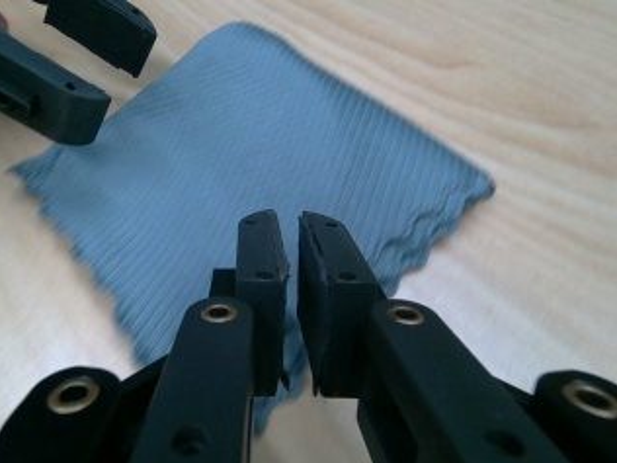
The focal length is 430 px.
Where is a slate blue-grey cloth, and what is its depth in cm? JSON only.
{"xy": [246, 135], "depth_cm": 16.2}
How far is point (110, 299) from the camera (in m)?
0.14
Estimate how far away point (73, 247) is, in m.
0.15
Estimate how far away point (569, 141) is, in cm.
15.0
